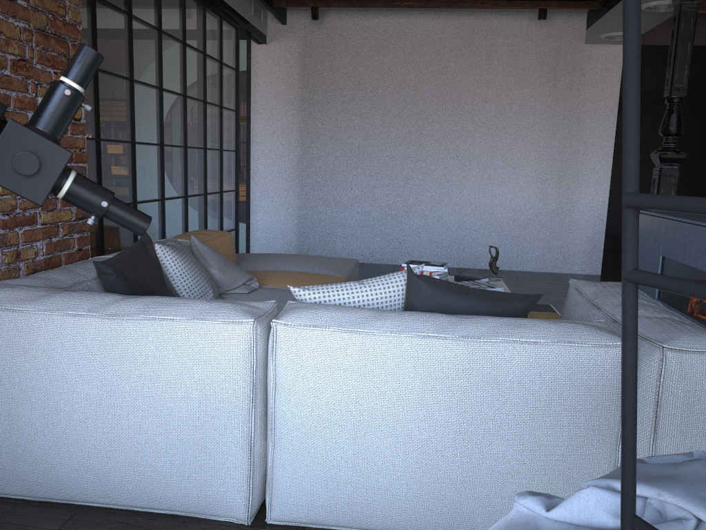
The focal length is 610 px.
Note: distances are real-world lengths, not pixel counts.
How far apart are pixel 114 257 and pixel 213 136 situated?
9.78 feet

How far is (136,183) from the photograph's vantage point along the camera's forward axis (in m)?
3.87

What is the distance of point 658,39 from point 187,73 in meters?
4.77

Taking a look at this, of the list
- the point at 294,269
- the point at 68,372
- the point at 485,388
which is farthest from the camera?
the point at 294,269

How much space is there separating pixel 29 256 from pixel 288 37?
4.88 metres

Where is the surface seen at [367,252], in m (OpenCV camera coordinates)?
(0.16, -0.19, 6.96)

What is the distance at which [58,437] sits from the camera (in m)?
1.85

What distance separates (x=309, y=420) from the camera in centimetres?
177

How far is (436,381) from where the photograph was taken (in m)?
1.72

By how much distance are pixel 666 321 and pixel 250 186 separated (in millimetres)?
5663

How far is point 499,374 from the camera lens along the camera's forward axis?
67.0 inches

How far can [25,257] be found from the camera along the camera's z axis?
2.49 m

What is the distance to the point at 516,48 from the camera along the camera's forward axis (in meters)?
6.43

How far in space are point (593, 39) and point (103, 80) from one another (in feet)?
15.9

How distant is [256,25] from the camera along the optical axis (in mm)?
6264

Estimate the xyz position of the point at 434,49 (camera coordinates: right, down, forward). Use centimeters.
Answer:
(86, -234, 653)

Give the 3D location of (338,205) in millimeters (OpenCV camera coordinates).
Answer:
(-168, -712, 6914)

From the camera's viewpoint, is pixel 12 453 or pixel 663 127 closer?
pixel 12 453

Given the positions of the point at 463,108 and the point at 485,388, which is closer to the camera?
the point at 485,388

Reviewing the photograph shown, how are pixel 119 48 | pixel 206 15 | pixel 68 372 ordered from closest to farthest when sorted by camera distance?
pixel 68 372, pixel 119 48, pixel 206 15

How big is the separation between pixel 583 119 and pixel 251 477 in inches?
229

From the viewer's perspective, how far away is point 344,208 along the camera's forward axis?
691 centimetres

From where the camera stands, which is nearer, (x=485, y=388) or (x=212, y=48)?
(x=485, y=388)
